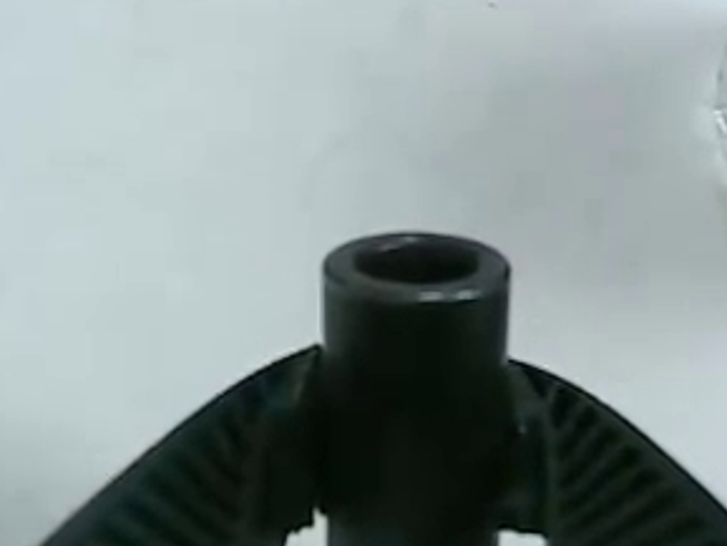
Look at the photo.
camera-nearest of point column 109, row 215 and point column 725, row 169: Point column 109, row 215.
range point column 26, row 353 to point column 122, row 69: 4.9 centimetres.
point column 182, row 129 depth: 18.5 centimetres.
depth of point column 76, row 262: 17.3 centimetres.
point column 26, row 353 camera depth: 16.6 centimetres.
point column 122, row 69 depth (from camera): 18.6 centimetres.
